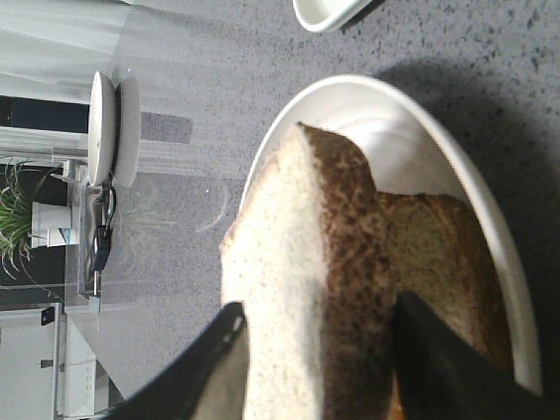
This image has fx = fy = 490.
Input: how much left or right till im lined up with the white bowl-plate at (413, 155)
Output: 3.1 cm right
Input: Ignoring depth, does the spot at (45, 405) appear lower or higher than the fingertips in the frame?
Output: lower
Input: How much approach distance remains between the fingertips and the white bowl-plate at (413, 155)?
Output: 6.9 cm
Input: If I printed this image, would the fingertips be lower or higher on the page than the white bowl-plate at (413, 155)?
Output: lower
